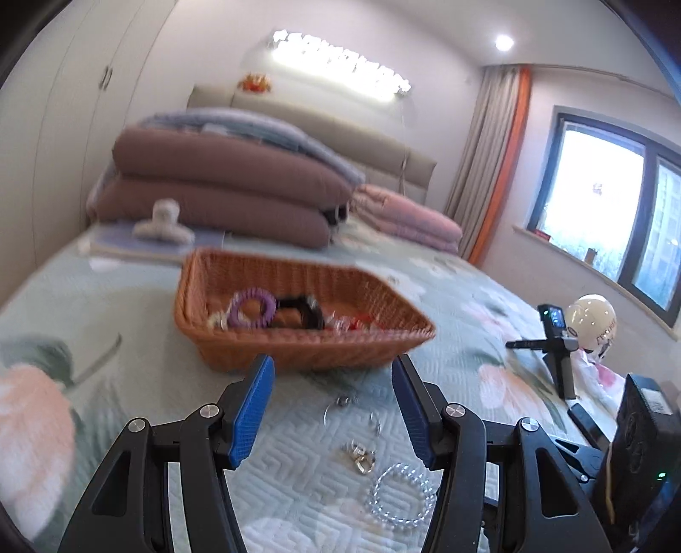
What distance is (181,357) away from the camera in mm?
222

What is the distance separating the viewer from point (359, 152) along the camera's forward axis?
1.647 m

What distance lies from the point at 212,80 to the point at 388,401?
6.582 ft

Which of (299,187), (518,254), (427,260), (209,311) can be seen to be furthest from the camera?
(518,254)

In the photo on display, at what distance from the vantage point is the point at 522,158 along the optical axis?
1606mm

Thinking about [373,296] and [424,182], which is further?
[424,182]

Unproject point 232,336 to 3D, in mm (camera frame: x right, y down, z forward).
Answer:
(-77, 34, 184)

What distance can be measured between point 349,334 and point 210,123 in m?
0.643

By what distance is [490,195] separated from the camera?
1.824m

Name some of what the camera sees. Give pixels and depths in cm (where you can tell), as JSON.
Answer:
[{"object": "pink blanket", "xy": [409, 212], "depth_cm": 132.9}, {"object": "plush toy", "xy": [161, 221], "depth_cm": 39.4}, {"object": "purple spiral hair tie", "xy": [251, 309]}, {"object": "clear bead bracelet", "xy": [399, 495]}, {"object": "black box", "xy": [642, 426]}, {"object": "brown wicker basket", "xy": [299, 340], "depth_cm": 20.9}]

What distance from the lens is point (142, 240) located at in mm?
383

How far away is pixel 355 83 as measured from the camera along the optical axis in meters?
1.523

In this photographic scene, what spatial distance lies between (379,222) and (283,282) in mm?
1081

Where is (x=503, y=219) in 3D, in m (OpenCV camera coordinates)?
(1.423, -0.606, 1.838)

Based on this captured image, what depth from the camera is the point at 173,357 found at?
0.716 ft

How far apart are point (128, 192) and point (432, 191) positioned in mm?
2327

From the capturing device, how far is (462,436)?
61 millimetres

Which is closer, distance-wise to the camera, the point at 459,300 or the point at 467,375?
the point at 467,375
